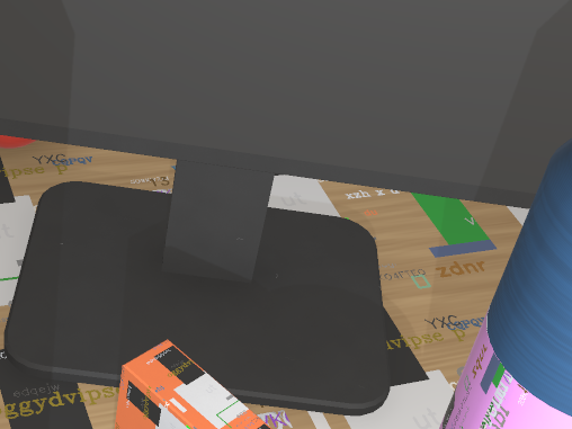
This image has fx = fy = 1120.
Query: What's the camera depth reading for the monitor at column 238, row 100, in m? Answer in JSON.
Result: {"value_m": 0.587}
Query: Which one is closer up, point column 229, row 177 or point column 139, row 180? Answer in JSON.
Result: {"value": "point column 229, row 177"}
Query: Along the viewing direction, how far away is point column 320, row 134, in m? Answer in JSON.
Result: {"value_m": 0.601}
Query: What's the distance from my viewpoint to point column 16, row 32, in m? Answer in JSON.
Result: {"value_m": 0.560}
